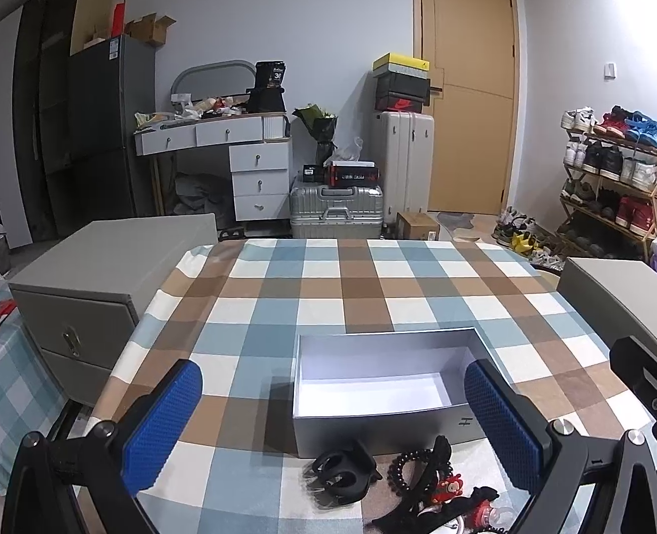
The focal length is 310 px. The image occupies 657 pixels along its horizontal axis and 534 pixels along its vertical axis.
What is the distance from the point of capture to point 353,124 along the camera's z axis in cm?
198.2

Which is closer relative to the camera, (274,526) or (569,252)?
(274,526)

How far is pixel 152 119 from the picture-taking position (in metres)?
1.573

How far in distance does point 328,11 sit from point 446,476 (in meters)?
2.373

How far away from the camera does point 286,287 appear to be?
48.3 cm

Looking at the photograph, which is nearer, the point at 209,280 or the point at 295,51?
the point at 209,280

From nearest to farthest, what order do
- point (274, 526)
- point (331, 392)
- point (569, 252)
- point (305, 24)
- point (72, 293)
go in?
point (274, 526) → point (331, 392) → point (72, 293) → point (569, 252) → point (305, 24)

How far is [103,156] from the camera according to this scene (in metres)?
1.482

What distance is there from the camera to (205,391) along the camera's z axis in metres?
0.290

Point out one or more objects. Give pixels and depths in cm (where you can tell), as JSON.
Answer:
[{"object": "small red charm", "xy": [447, 487], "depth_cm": 17.6}, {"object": "dark bead bracelet", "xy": [400, 469]}, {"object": "counter", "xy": [382, 279], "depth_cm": 50.7}]

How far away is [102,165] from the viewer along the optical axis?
1.510m

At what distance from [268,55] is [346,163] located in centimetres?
106.5

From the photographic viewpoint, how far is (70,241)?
0.565 metres

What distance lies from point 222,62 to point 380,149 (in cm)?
123.5

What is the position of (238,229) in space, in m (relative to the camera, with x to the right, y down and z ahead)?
(-0.560, -0.236, 1.849)

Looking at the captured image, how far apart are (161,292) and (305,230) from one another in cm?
117.0

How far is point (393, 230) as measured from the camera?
1.787 metres

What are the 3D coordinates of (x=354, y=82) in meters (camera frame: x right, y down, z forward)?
(0.175, -1.267, 1.842)
